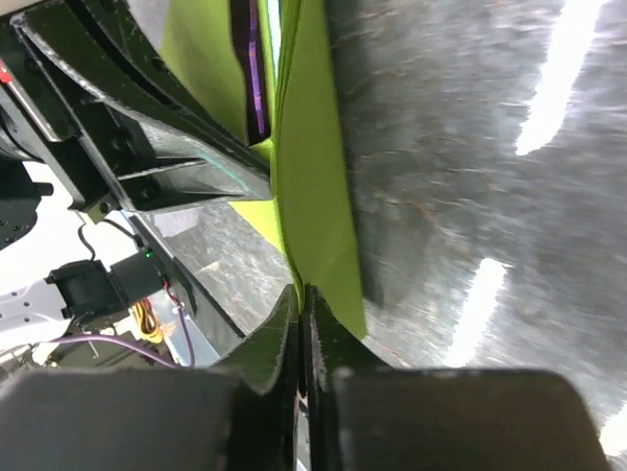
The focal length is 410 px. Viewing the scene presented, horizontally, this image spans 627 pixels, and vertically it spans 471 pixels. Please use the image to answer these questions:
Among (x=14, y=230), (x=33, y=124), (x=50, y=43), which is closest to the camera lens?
(x=50, y=43)

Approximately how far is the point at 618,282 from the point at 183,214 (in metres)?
0.358

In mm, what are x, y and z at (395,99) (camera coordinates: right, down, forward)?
(26, -43, 131)

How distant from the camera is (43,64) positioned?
166 millimetres

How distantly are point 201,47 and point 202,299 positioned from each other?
33.5 centimetres

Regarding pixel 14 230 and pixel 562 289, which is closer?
pixel 562 289

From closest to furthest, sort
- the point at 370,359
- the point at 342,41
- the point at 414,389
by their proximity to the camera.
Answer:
the point at 414,389
the point at 370,359
the point at 342,41

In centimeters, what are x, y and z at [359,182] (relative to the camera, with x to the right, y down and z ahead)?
(1.8, -2.1, 16.3)

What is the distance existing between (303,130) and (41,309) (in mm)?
456

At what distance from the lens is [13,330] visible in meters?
0.427

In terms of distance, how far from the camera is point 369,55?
0.429ft

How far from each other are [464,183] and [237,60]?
0.402ft

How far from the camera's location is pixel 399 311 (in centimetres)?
18.1

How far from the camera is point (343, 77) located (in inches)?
5.68

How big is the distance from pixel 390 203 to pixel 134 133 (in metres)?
0.130

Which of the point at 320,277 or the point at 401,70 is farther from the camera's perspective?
the point at 320,277

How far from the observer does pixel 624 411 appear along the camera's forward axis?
11.6 centimetres

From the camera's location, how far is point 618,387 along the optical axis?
0.374ft

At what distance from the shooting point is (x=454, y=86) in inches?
4.43

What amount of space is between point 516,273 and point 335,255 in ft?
0.223

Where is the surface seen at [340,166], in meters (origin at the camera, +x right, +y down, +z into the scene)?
(0.010, -0.026, 0.157)

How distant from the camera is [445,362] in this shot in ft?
0.560

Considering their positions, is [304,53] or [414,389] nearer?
[414,389]
